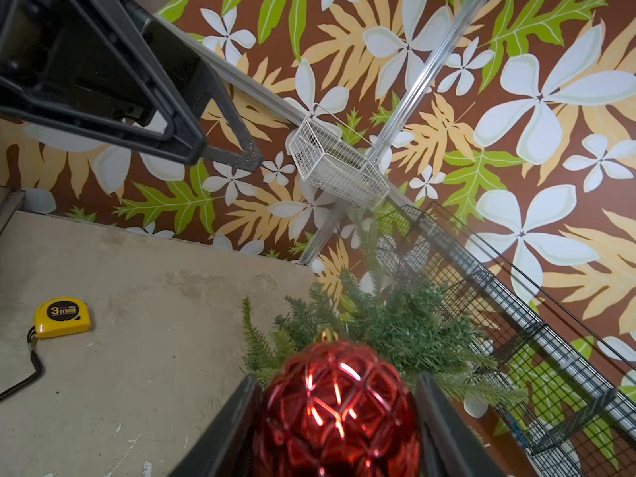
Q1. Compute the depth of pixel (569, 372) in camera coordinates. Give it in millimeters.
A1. Looks like 406 mm.

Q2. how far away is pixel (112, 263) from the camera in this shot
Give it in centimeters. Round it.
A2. It's roughly 57 cm from the lens.

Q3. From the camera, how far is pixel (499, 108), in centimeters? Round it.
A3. Roughly 59 cm.

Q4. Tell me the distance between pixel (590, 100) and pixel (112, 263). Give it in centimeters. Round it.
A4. Looks like 97 cm.

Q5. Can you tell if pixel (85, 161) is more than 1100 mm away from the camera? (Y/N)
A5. N.

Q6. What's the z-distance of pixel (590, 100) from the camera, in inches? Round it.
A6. Roughly 18 in from the viewpoint.

